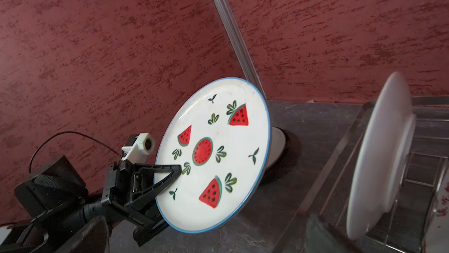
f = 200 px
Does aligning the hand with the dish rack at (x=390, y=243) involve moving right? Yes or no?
Yes.

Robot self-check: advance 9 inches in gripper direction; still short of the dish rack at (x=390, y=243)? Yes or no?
No.

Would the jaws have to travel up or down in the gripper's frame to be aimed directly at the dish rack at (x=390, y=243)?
Down.

